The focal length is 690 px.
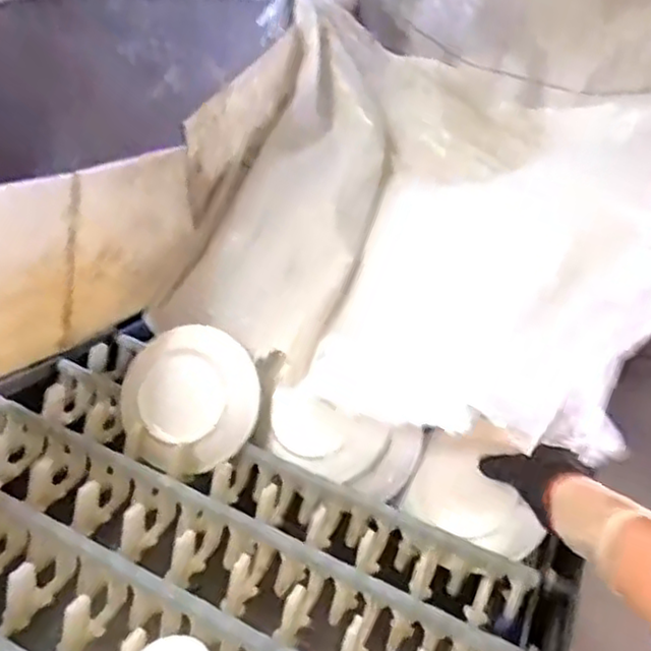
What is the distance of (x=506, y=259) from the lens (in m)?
0.664

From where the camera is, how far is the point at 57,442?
69.2cm

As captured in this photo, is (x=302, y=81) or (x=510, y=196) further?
(x=302, y=81)

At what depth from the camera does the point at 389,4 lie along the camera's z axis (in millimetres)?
1169

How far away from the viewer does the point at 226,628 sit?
52.1 centimetres

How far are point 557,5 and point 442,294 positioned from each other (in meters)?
0.605

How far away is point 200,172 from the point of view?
35.85 inches

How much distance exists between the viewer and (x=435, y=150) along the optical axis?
40.37 inches

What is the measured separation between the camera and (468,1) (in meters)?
1.208

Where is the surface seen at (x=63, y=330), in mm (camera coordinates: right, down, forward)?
(-287, 5, 761)

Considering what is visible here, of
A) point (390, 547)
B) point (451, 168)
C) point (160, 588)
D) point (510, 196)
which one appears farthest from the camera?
point (451, 168)

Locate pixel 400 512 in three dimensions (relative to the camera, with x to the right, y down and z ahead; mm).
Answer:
(72, 180, 669)

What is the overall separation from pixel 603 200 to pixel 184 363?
1.446ft

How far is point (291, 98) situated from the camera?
1010mm

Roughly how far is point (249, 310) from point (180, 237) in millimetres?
151

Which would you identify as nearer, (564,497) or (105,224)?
(564,497)

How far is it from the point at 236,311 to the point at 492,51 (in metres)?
0.743

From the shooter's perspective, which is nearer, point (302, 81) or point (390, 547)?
point (390, 547)

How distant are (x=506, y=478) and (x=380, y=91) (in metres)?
0.655

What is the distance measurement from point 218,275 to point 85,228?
22.0cm

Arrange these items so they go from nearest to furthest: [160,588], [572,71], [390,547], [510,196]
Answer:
[160,588]
[390,547]
[510,196]
[572,71]

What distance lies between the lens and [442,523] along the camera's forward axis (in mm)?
673

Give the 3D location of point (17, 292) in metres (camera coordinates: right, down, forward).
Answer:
(-0.303, -0.033, 0.684)
